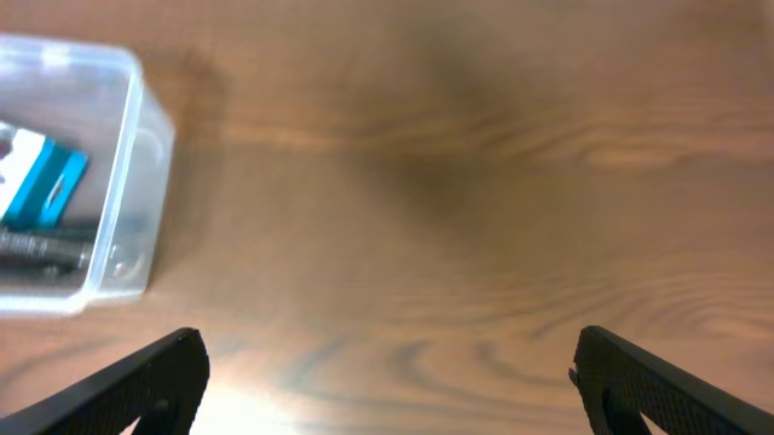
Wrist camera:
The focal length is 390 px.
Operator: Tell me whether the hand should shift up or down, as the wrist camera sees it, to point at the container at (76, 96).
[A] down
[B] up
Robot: B
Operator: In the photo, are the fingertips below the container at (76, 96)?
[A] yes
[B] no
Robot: A
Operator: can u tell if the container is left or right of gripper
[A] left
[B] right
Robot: A
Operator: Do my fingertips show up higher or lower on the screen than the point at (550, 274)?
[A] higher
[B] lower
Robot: B
